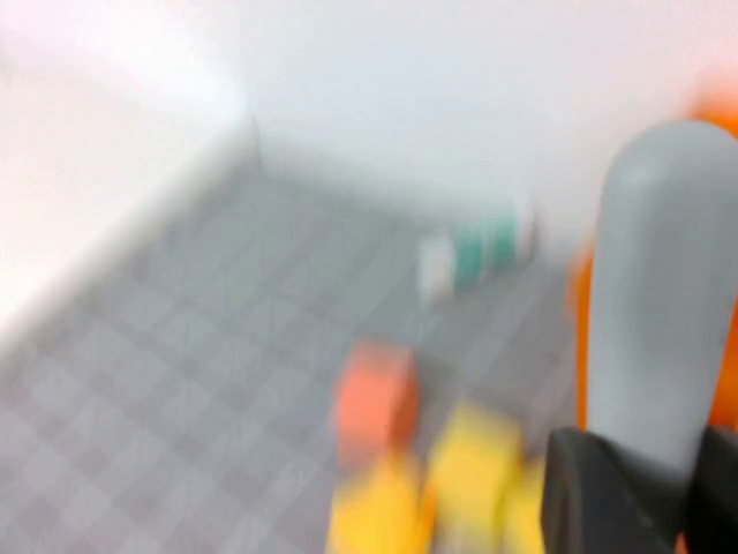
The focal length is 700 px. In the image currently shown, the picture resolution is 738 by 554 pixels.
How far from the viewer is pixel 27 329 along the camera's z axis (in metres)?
0.56

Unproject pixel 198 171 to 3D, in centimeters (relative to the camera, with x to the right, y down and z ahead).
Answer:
(-15.9, -11.5, 66.6)

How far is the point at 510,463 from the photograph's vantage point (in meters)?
0.35

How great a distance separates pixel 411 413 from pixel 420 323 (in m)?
0.08

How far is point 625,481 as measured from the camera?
96 millimetres

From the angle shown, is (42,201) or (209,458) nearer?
(209,458)

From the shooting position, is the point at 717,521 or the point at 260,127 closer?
the point at 717,521

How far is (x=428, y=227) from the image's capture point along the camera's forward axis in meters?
0.54

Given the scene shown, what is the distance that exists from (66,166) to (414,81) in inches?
15.71

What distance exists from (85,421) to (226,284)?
14.1cm

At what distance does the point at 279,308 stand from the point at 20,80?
58.5 cm

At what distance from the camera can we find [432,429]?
407 mm

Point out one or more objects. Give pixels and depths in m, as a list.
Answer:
- holder (717, 113): 0.327 m

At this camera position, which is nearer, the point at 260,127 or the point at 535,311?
the point at 535,311

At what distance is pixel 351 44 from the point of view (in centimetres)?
49.7

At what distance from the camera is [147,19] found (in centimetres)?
64.8

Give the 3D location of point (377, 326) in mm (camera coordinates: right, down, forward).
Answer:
(7, 23, 477)

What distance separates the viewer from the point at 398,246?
1.740ft
